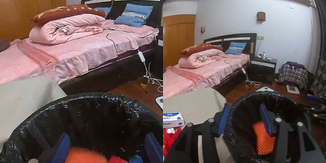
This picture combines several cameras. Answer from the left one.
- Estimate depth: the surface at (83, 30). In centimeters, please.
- 129.2 cm.
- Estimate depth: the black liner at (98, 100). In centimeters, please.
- 32.3 cm.
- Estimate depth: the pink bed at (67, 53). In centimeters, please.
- 97.2 cm.
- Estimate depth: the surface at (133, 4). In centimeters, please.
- 152.0 cm.
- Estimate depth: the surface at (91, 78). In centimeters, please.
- 107.0 cm.
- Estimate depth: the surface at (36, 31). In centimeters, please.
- 127.1 cm.
